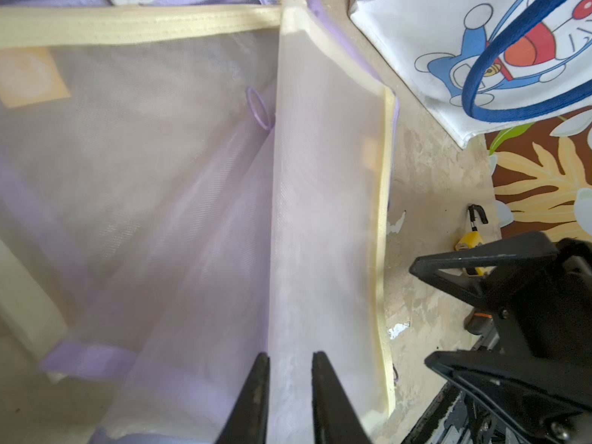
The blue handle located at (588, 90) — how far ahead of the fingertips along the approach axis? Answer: 24.5 cm.
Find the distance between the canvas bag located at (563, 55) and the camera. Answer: 27.3 cm.
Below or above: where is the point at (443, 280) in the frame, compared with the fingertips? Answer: Above.
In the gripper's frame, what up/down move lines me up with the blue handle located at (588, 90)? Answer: Up 8.5 cm.
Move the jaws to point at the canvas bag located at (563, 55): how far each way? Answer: Right 29.4 cm, up 11.7 cm.
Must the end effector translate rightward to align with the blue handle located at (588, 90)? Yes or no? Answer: Yes.
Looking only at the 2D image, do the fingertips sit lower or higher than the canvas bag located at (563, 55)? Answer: Lower.
